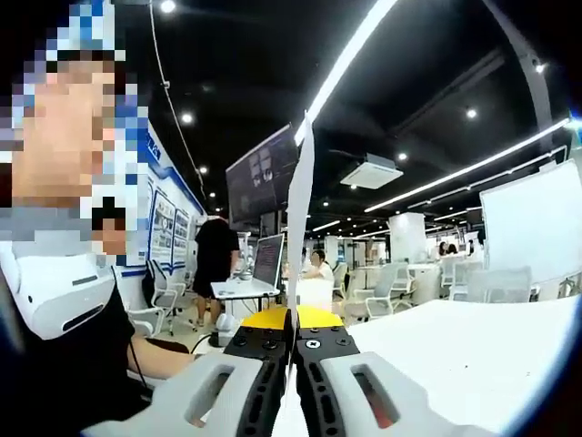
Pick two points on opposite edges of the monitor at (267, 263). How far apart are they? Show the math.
Actual span: about 21.4 cm
Edge pixels: (265, 281), (271, 237)
Span in pixels = sqrt((271 - 265)^2 + (281 - 237)^2) = 44 px
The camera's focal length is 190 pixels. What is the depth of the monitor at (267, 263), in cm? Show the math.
Distance from the camera = focal length * actual span / span in pixels = 190 * 21.4 / 44 = 92.4 cm
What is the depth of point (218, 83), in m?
1.755
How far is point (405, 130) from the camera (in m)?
2.348
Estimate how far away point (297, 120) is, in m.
2.459
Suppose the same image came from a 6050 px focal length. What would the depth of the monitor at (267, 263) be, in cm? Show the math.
Distance from the camera = focal length * actual span / span in pixels = 6050 * 21.4 / 44 = 2942.5 cm
